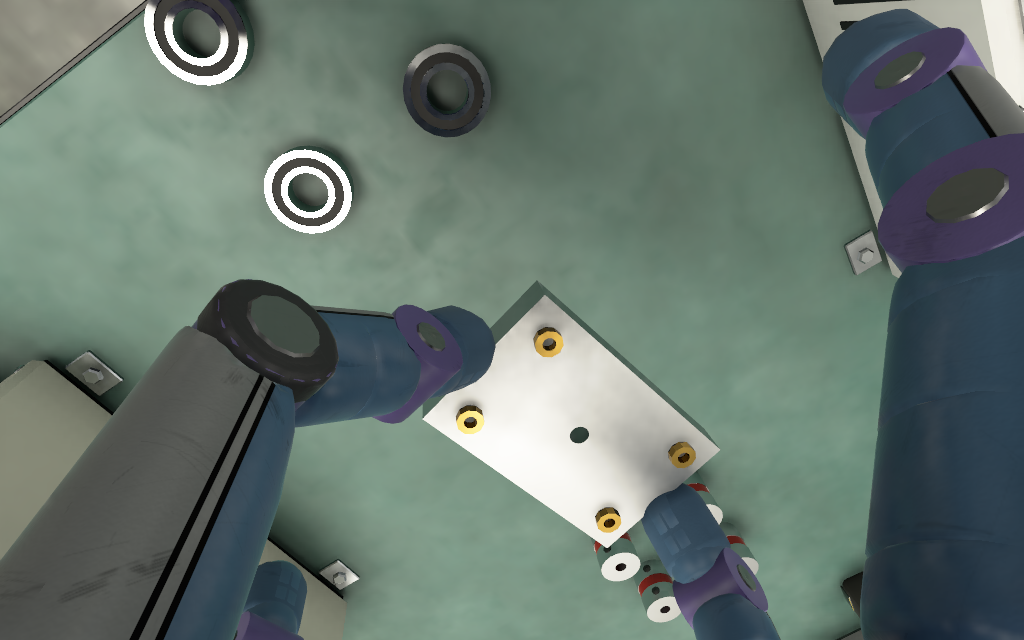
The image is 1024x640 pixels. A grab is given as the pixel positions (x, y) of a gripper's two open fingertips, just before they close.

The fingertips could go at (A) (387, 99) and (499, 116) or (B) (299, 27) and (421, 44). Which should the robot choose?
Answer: A

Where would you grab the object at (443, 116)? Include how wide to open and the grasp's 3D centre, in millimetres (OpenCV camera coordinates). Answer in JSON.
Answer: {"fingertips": [[384, 110], [507, 71]], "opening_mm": 63, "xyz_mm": [-32, -113, 289]}

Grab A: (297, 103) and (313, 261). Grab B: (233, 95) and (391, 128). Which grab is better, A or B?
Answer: A

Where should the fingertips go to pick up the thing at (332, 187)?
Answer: [[255, 145], [364, 225]]

